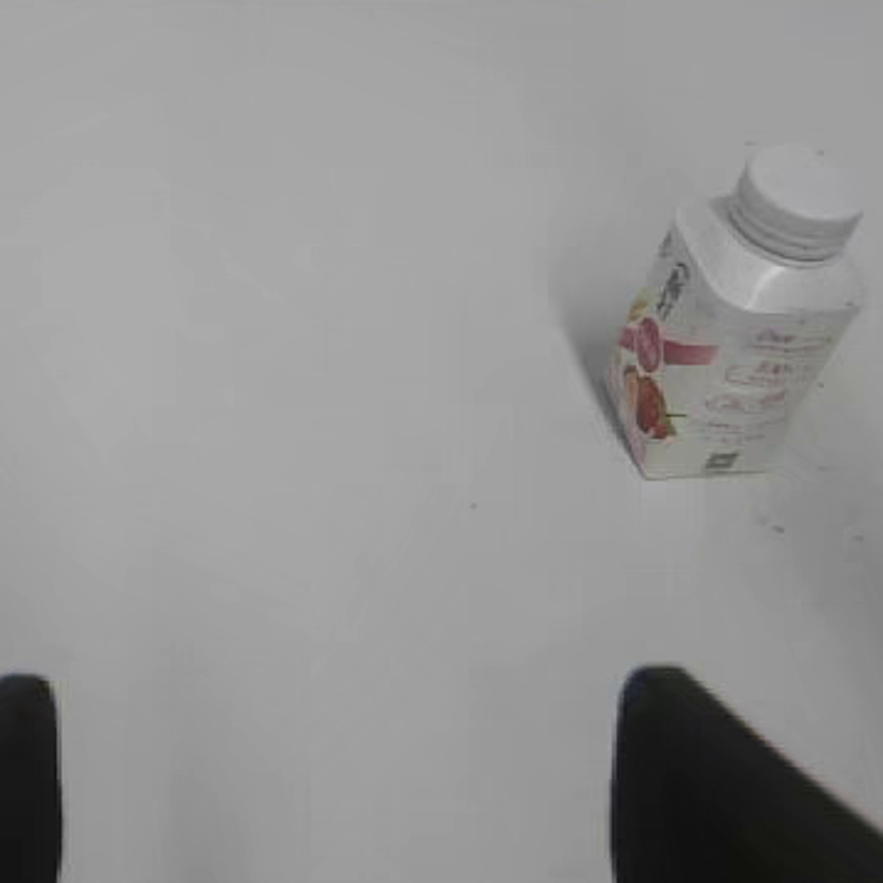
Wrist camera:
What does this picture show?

A white carton-style bottle with a screw cap stands on a plain pale surface, with two dark gripper fingers at the bottom edge.

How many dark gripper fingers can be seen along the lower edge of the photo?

Two fingers

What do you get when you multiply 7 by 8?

Fifty-six

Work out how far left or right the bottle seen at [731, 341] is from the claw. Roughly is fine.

right 0.12 m

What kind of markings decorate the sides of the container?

It has pink and red fruit-like pictures, a pink band and some printed writing.

